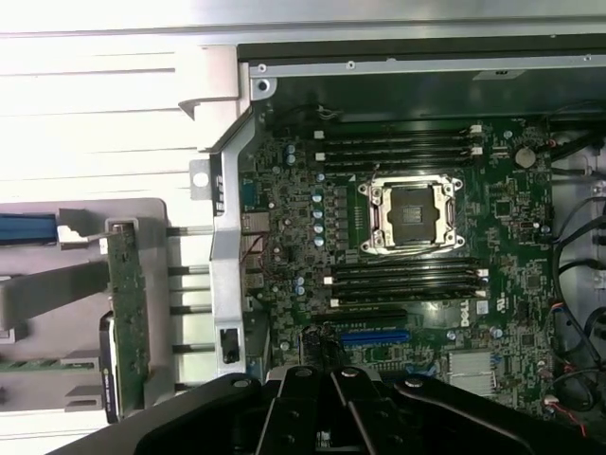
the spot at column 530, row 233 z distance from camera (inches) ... 14.4
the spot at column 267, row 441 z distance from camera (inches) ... 2.9
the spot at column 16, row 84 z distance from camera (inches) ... 14.4
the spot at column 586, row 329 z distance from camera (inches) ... 14.1
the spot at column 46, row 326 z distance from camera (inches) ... 14.5
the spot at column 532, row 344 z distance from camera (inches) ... 14.6
